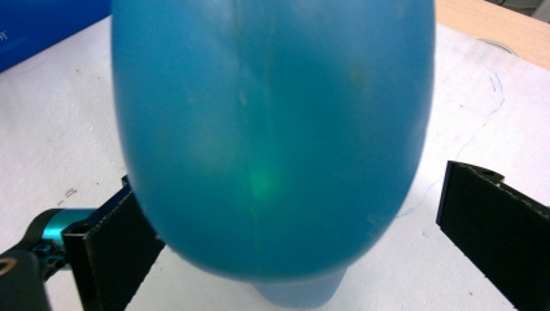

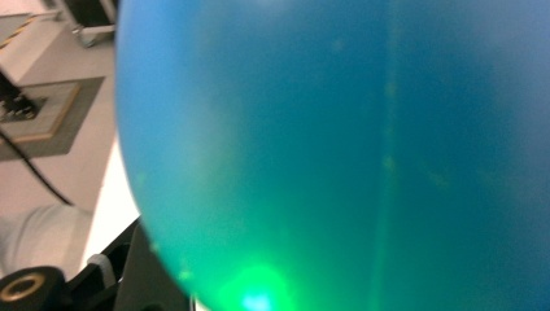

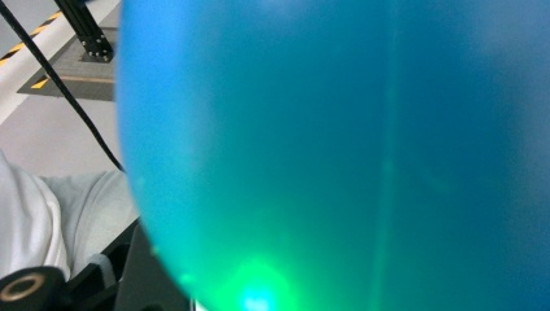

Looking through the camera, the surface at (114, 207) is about fifteen inches away.
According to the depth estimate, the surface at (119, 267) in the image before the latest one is three inches from the camera.
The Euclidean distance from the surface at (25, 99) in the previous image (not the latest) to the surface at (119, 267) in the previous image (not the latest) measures seventy-nine inches.
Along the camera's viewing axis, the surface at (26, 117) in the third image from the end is ten inches out.
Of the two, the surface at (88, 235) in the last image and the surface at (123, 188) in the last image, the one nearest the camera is the surface at (88, 235) in the last image.
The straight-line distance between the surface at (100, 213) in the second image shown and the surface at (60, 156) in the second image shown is fifty-three inches.
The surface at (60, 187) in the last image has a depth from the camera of fifteen inches.
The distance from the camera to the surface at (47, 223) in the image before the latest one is sixteen inches.
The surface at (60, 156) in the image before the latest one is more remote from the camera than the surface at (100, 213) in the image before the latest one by forty-one inches.
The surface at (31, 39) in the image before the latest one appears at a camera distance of eighty-two inches.
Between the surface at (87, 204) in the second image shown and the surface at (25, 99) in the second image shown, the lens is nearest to the surface at (87, 204) in the second image shown.
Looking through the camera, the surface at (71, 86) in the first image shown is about eleven inches away.
